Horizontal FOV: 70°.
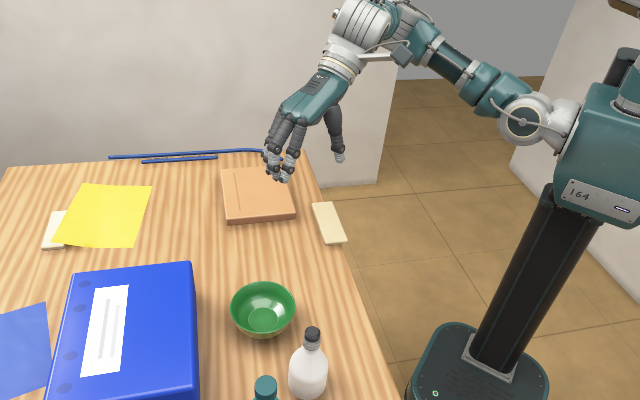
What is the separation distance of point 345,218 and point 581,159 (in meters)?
1.60

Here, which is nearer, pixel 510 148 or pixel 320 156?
pixel 320 156

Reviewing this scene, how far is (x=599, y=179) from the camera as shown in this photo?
863mm

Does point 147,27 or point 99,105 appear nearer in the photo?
point 147,27

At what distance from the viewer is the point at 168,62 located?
77.58 inches

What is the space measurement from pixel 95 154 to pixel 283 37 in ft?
3.38

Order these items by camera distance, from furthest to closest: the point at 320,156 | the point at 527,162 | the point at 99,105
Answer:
1. the point at 527,162
2. the point at 320,156
3. the point at 99,105

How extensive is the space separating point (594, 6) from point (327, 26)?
1.30 meters

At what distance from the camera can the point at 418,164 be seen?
2.88 meters

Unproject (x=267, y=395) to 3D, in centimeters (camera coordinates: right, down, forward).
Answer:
(-7.3, 27.1, 63.8)

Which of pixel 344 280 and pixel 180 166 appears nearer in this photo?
pixel 344 280

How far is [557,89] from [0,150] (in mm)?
2756

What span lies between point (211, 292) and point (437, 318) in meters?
1.25

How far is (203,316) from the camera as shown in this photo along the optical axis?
945 mm

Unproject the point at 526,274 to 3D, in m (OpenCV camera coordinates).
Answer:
(0.558, 0.201, 1.243)

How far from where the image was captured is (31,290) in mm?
961

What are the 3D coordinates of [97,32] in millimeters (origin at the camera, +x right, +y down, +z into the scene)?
(-886, -667, 1832)

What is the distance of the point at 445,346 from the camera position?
5.136ft

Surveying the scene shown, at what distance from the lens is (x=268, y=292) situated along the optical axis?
0.97 meters

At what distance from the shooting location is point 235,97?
7.030 feet

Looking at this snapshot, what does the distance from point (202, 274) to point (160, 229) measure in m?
0.19

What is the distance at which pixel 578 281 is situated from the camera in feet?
7.19

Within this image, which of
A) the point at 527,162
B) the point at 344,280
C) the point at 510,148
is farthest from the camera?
the point at 510,148
